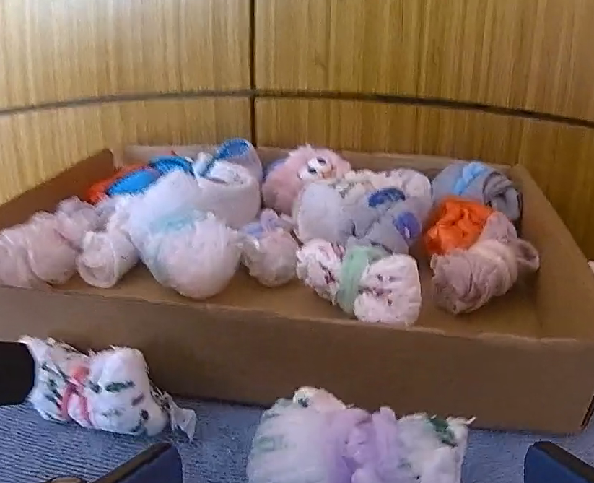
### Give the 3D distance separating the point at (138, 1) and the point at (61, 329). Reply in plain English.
I'd say 25 centimetres.

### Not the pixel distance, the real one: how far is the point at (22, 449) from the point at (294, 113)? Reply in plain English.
roughly 27 centimetres

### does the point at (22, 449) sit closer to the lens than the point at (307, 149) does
yes

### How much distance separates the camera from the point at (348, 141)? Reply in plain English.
36 centimetres.

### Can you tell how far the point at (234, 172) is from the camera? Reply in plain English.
Approximately 30 centimetres.

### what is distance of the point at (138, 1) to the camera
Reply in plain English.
34 centimetres.

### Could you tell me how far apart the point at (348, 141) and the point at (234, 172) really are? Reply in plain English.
Roughly 9 centimetres in a straight line.

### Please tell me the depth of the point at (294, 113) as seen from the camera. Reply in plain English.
36 centimetres or so.

